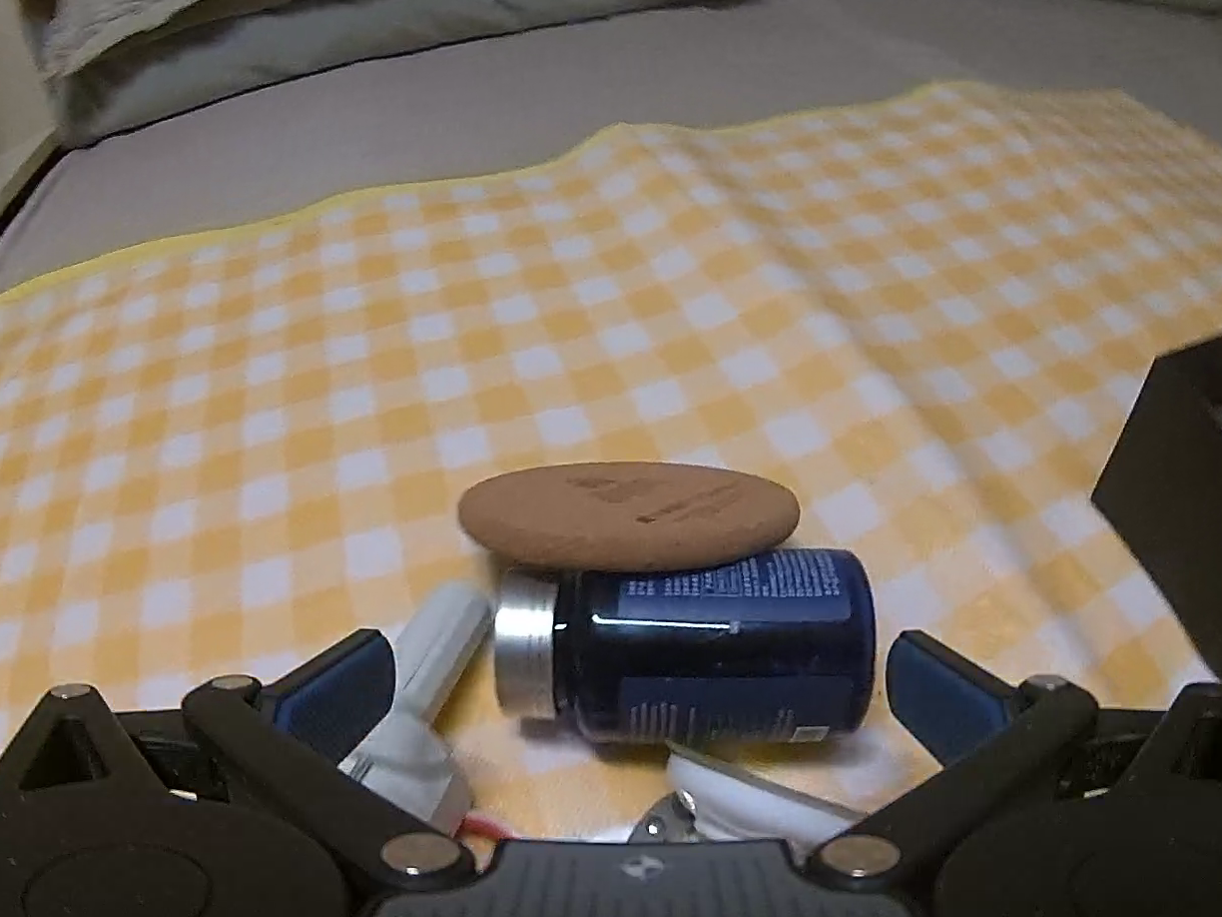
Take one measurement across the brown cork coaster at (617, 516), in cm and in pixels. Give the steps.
True size ≈ 9.0 cm
Opposite edges: (458, 516), (799, 516)
Size in pixels = 799 − 458 = 341 px
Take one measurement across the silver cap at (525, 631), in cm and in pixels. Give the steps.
True size ≈ 3.7 cm
Opposite edges: (524, 717), (526, 571)
Size in pixels = √((526 − 524)² + (717 − 571)²) = 146 px
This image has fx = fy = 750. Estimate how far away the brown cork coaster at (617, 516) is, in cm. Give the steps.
Depth = focal length × true size / size in pixels = 750 × 9.0 / 341 = 19.8 cm
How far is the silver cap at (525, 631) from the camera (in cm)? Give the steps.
Depth = focal length × true size / size in pixels = 750 × 3.7 / 146 = 19.0 cm
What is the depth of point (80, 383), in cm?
29.2
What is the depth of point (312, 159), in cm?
45.8
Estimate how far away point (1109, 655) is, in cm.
20.0
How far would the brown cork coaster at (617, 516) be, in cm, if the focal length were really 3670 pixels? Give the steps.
Depth = focal length × true size / size in pixels = 3670 × 9.0 / 341 = 96.9 cm
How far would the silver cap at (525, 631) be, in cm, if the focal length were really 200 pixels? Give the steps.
Depth = focal length × true size / size in pixels = 200 × 3.7 / 146 = 5.1 cm
